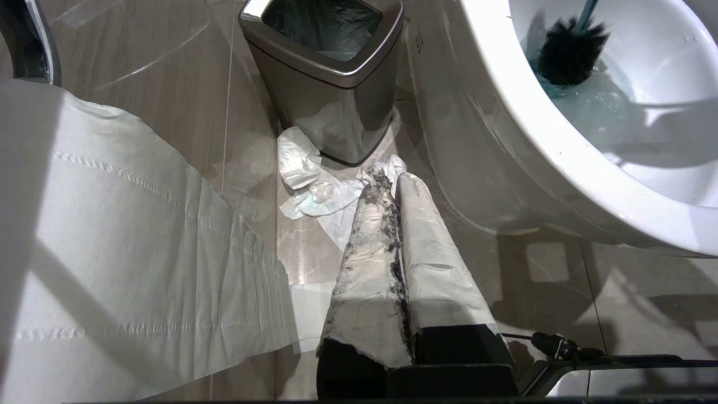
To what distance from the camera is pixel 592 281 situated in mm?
732

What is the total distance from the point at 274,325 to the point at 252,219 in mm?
306

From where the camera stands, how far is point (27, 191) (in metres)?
0.105

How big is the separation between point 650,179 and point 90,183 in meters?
0.552

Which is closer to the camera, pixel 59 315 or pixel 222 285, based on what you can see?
pixel 59 315

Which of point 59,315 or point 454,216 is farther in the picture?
point 454,216

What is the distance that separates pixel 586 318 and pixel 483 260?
0.224 meters

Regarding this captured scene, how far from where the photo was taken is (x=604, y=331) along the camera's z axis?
702mm

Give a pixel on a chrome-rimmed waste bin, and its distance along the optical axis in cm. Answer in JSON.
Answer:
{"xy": [331, 73], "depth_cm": 52.7}

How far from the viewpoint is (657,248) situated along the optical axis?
331 millimetres

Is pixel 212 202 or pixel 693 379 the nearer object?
pixel 212 202

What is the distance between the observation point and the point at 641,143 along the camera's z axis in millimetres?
483

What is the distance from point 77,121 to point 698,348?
0.980 m

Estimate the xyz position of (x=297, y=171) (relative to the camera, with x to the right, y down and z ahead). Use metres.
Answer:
(-0.141, -0.073, 0.780)

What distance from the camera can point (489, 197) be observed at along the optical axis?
0.675 meters

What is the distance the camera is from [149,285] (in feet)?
0.456

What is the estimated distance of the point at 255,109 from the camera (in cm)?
68.6

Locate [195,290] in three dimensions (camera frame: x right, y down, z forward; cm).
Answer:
(-8.3, 4.2, 17.9)
